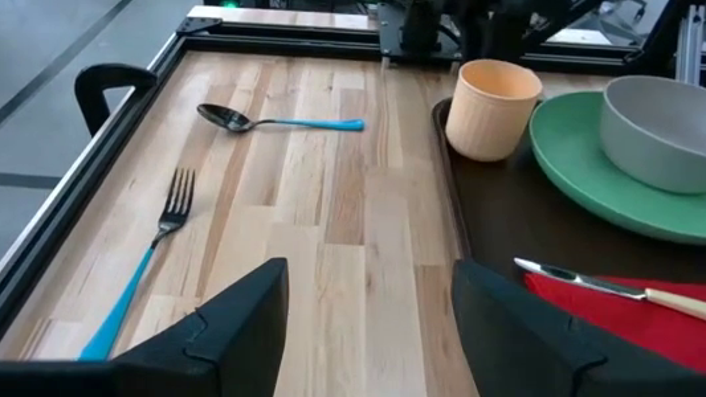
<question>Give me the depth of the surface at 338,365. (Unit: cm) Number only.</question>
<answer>31.5</answer>
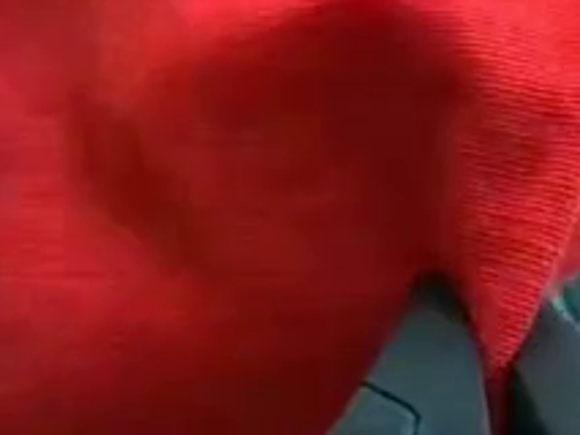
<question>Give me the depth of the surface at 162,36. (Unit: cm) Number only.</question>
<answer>13.3</answer>
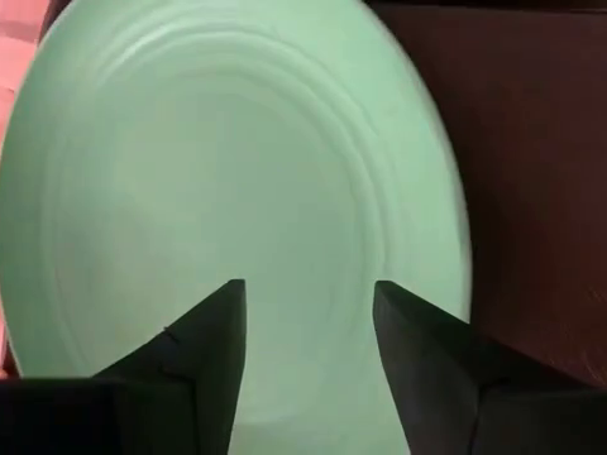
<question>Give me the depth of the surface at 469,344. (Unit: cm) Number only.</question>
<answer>7.2</answer>
